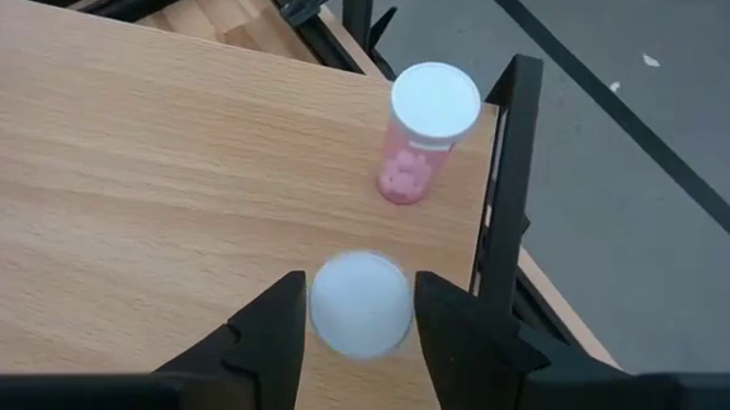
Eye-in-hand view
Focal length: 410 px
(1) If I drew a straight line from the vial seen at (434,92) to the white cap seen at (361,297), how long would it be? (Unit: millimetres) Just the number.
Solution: 66
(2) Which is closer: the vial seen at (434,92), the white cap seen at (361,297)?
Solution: white cap
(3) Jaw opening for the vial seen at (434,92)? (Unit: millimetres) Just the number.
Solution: 23
